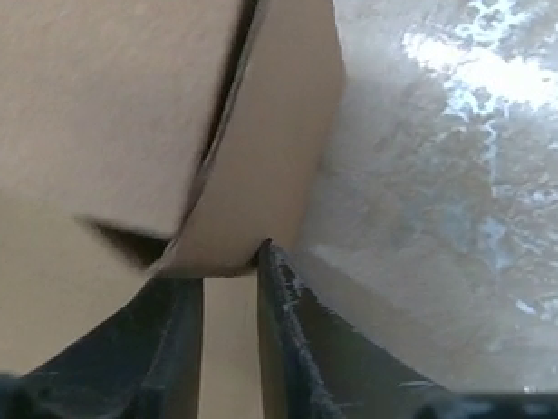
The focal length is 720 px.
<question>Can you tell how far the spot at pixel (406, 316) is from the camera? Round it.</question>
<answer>7 inches</answer>
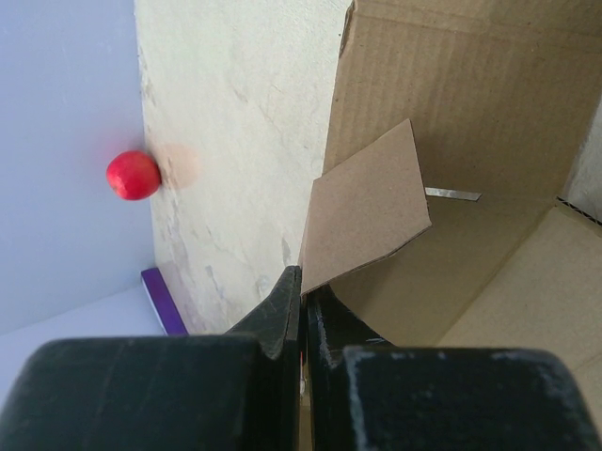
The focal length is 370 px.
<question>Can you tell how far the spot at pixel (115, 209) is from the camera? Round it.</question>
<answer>27 inches</answer>
